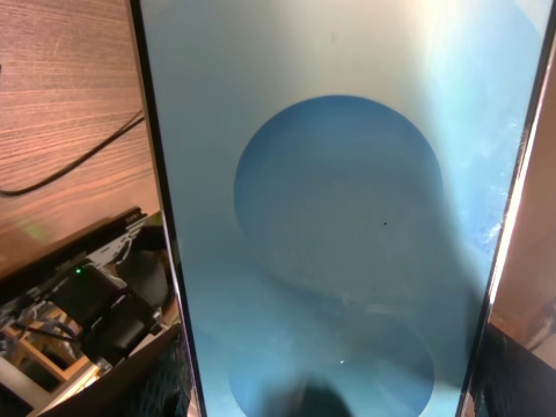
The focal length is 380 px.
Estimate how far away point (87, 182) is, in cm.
40.7
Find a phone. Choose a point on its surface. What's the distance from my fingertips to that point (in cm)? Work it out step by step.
Where the fingertips would meet: at (328, 342), depth ≈ 9.5 cm
Phone: at (343, 109), depth ≈ 7.1 cm
Ahead = object depth - fingertip depth = 7.1 - 9.5 = -2.4 cm
Right of the fingertips ≈ 0.3 cm
Down from the fingertips ≈ -5.3 cm
Total distance = √(ahead² + right² + down²) = √((-2.4)² + 0.3² + (-5.3)²) = 5.8 cm
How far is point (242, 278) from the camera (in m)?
0.085
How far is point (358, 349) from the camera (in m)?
0.093
